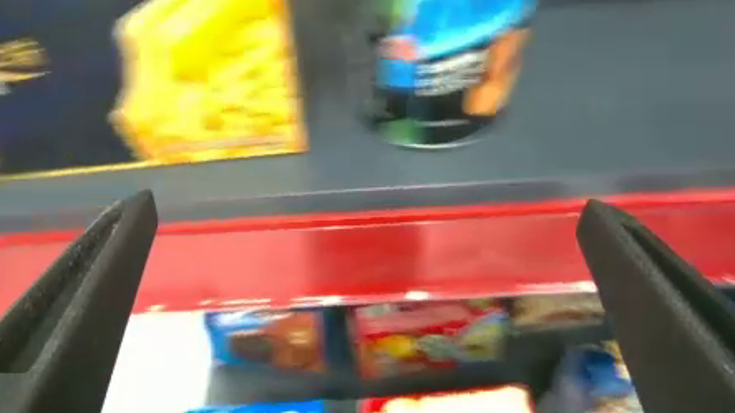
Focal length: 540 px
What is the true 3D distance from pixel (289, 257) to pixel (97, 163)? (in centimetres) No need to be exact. ~9 cm
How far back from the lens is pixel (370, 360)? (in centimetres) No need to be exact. ~54 cm
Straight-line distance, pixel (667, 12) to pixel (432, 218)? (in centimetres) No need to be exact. ~19 cm
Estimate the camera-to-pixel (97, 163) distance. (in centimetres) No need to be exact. ~22 cm
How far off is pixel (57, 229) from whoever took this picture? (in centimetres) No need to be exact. ~21 cm
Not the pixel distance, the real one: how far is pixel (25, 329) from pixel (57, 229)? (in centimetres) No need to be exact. ~15 cm
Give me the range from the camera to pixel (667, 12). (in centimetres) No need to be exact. ~30 cm
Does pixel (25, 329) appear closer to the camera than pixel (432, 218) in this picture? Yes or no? yes
